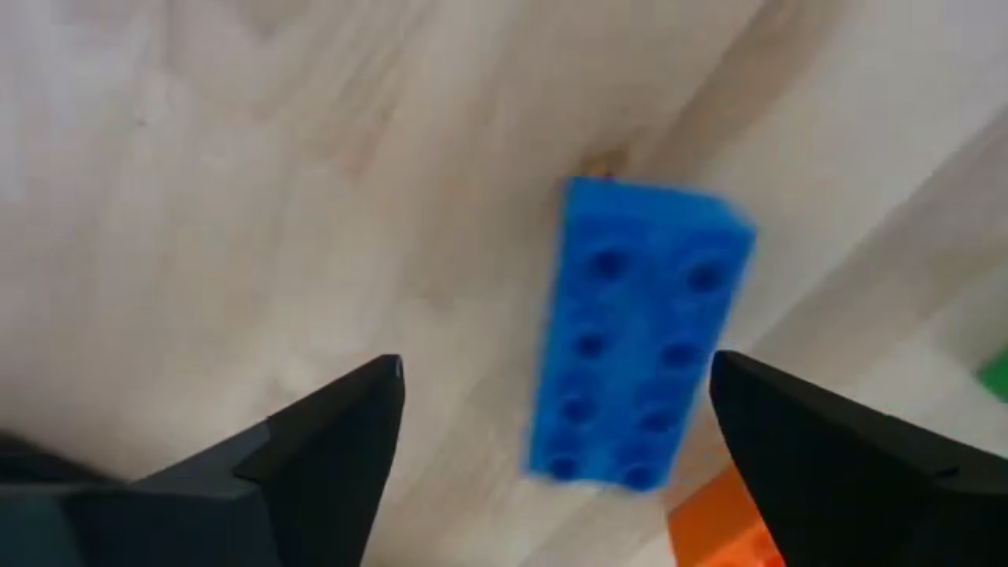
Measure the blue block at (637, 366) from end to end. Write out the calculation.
True size ≈ 6.6 cm
Opposite edges: (621, 487), (663, 187)
Size in the image = √((663 - 621)² + (487 - 187)²) = 303 px
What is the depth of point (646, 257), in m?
0.089
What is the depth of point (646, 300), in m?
0.092
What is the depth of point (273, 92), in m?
0.098
